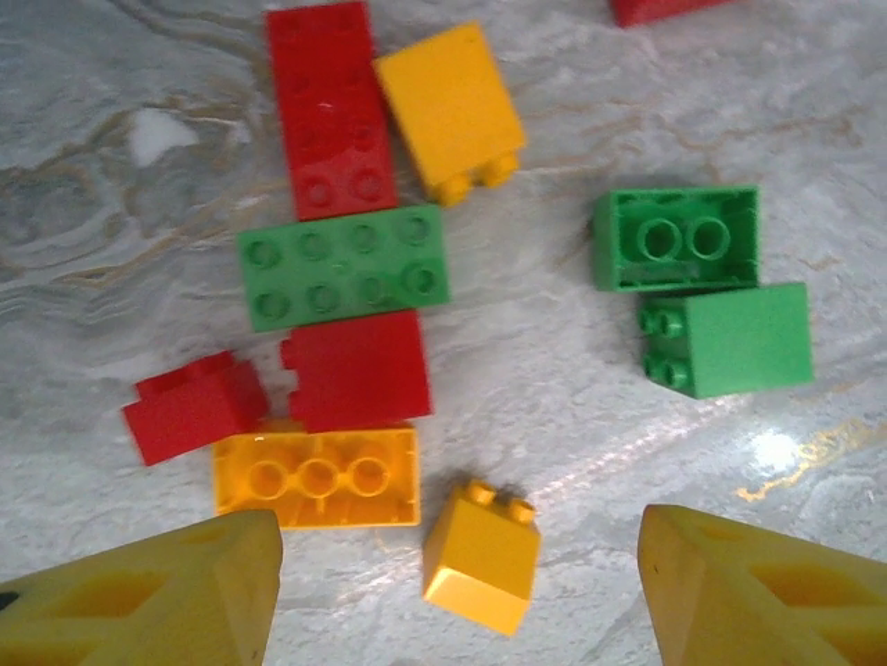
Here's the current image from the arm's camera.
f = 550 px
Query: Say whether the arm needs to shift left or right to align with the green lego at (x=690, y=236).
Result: Right.
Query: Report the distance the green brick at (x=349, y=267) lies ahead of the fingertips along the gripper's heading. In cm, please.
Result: Roughly 9.2 centimetres.
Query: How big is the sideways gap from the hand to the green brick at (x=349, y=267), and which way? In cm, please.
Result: 3.3 centimetres to the left.
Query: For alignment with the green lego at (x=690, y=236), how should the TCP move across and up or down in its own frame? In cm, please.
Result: 7.4 centimetres to the right; 2.5 centimetres up.
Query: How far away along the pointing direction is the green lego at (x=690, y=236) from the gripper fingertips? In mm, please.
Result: Roughly 100 millimetres.
